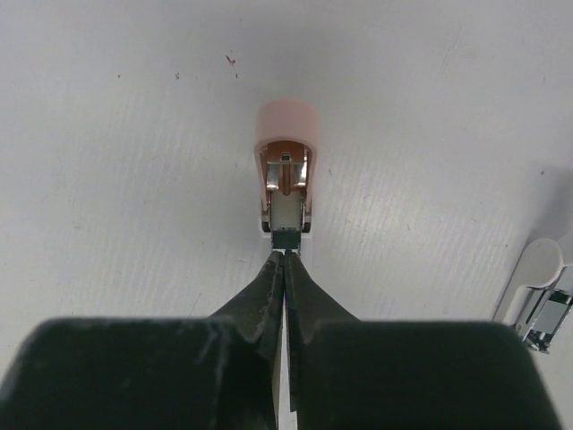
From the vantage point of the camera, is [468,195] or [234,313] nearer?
[234,313]

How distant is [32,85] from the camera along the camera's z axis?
174 mm

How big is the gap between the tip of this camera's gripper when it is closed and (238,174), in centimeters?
5.7

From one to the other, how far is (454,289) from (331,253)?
0.239ft

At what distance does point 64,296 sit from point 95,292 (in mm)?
18

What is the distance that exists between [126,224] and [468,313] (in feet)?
0.649

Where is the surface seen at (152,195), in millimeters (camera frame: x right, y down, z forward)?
(-72, -12, 185)

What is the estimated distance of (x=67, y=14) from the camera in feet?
0.549

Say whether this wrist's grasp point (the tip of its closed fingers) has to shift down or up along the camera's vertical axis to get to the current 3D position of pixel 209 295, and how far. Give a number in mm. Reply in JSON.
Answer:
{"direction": "down", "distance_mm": 26}

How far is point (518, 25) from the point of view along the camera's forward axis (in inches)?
6.58

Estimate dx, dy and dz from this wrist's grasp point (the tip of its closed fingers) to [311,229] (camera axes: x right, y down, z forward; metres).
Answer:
(0.014, -0.011, 0.039)

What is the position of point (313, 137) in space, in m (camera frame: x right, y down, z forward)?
(0.008, -0.026, 0.112)

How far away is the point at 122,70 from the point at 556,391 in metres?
0.303

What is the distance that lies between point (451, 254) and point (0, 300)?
0.841ft

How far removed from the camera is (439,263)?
0.629 feet

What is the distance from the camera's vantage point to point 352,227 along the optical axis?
7.40 inches

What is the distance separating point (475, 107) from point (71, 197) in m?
0.216

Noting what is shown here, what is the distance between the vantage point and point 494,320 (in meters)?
0.197

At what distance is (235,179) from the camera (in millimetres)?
183

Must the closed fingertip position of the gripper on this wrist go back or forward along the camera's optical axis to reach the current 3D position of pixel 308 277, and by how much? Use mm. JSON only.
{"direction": "back", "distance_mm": 38}

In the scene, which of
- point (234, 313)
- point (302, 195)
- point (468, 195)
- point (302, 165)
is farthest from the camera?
point (468, 195)

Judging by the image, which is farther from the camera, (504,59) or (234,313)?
(504,59)

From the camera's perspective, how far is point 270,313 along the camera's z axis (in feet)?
0.274

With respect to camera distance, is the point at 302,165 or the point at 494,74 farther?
the point at 494,74

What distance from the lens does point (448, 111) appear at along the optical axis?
0.175 meters

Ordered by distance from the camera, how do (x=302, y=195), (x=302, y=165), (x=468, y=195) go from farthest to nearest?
(x=468, y=195) > (x=302, y=195) > (x=302, y=165)

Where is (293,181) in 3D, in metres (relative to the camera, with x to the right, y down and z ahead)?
(0.002, -0.014, 0.138)
